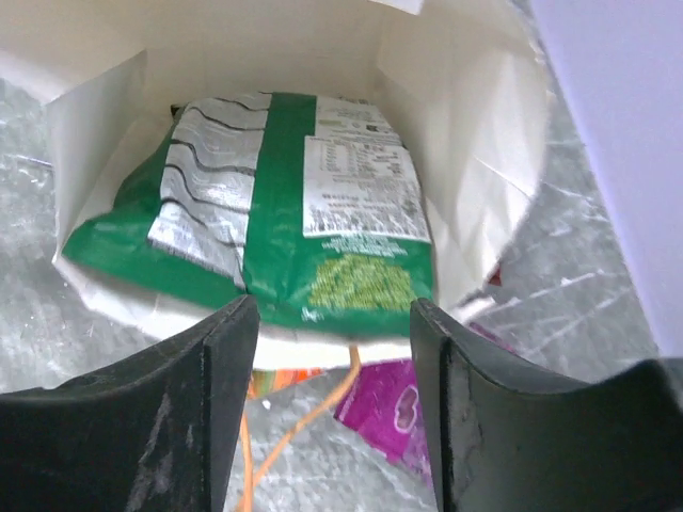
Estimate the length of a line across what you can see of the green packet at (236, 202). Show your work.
True size ~ 17.0 cm
Edge pixels: (121, 188), (425, 227)
Size in pixels = sqrt((425 - 121)**2 + (227 - 188)**2) = 306 px
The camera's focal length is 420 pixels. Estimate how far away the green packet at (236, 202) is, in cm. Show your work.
Distance from the camera = focal length * true size / size in pixels = 420 * 17.0 / 306 = 23.3 cm
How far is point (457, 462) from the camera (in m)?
0.09
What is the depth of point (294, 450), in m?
0.39
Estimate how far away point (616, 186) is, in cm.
50.7
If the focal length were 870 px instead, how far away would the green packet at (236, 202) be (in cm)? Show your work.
Distance from the camera = focal length * true size / size in pixels = 870 * 17.0 / 306 = 48.3 cm
